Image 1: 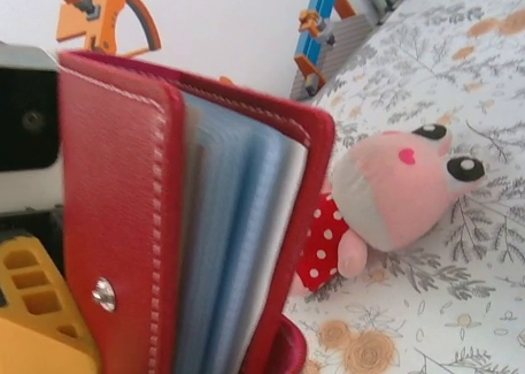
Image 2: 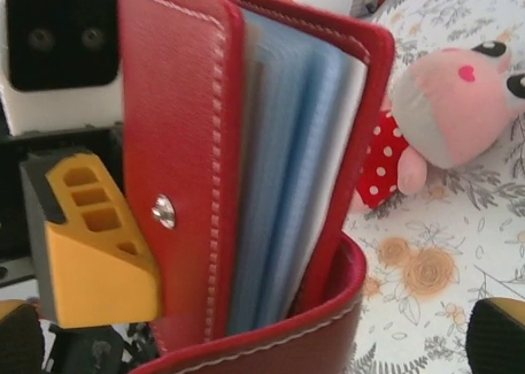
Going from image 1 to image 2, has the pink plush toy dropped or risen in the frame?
risen

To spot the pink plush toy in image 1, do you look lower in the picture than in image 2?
yes

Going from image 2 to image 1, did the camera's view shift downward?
no

